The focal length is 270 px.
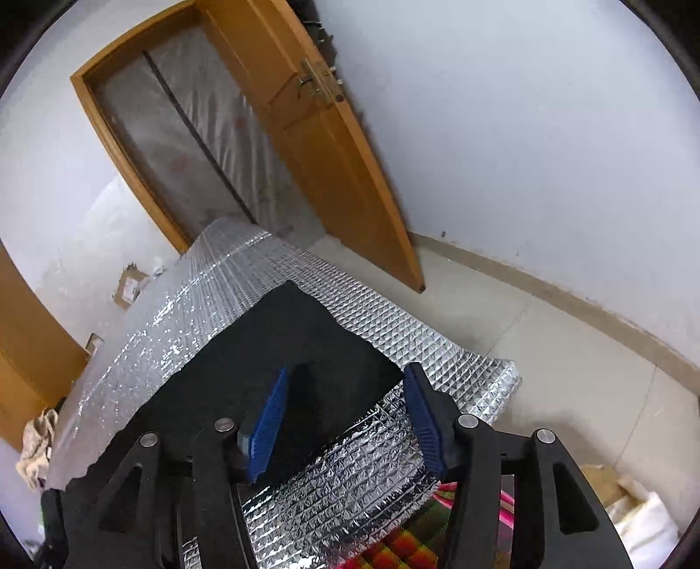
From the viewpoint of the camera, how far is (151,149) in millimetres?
1122

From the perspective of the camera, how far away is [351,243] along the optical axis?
153.2cm

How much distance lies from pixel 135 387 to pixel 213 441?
0.275m

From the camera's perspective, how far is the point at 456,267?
1126 mm

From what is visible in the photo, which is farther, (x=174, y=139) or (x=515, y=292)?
(x=174, y=139)

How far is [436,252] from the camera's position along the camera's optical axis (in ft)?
4.016

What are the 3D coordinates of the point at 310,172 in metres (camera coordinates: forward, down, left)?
(1.295, -0.670, 0.200)

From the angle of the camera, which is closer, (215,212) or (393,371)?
(393,371)

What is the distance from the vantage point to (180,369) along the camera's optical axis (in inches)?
8.05

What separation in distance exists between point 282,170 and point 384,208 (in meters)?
1.054

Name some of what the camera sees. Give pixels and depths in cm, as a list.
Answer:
- table (394,333): 14.4 cm

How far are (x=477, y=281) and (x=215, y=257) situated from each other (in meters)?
0.967

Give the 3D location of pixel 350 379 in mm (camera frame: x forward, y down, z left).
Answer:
(131, 39, -1)

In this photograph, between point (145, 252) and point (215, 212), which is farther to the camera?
point (215, 212)

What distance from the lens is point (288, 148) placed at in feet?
4.281

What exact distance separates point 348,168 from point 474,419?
3.283ft

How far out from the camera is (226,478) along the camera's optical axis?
5.2 cm

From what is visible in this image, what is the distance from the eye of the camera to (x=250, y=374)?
0.528 feet
